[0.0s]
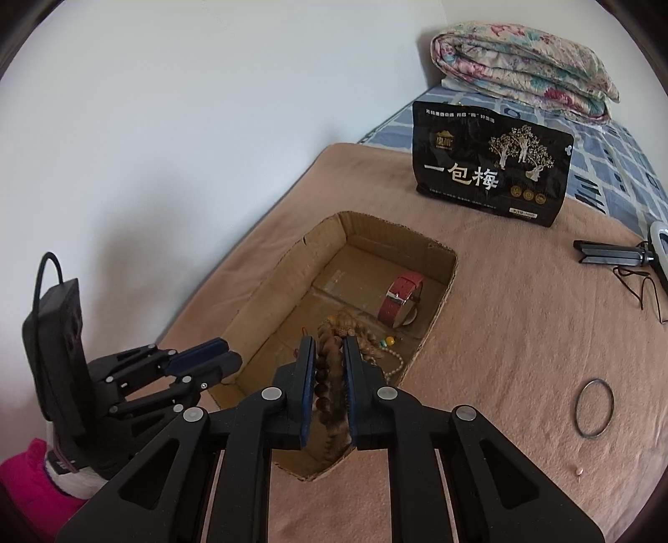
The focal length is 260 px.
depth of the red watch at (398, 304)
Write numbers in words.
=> Twenty-three centimetres
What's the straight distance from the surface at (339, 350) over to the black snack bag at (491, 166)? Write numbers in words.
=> Thirty-three centimetres
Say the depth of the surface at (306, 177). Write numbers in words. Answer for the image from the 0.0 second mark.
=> Forty-nine centimetres
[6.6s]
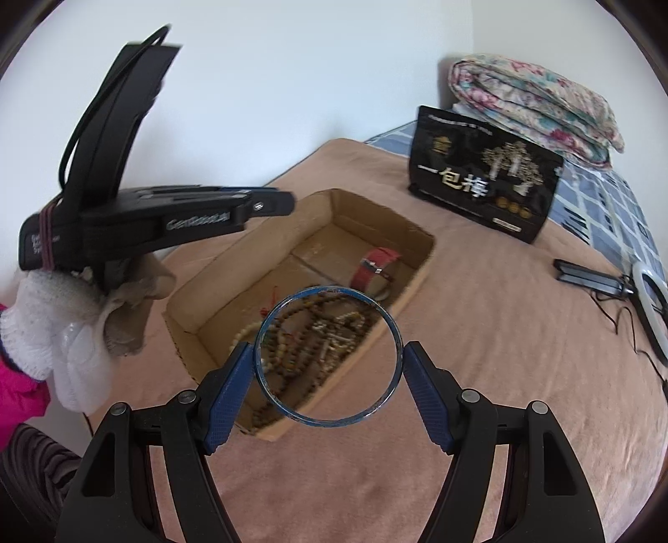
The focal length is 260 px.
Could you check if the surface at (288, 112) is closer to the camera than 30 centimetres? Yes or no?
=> No
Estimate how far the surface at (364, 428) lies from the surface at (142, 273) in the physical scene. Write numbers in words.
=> Twenty-one centimetres
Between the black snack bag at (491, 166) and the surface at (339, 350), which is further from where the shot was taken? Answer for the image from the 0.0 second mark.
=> The black snack bag at (491, 166)
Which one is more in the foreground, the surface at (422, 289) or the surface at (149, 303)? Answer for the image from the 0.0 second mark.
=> The surface at (422, 289)
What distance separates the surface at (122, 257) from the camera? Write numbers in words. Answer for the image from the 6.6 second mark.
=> Eight centimetres
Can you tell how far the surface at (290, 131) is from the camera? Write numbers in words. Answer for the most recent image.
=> Forty-six centimetres
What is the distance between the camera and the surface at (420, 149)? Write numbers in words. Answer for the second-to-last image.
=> Thirty-two centimetres
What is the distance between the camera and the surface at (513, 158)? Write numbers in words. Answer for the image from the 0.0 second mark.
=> Twenty-five centimetres
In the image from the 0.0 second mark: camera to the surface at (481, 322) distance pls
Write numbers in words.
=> Twenty-five centimetres
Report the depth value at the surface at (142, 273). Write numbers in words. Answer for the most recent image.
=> Eleven centimetres
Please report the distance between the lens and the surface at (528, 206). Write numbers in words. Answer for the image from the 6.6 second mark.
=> Twenty-eight centimetres
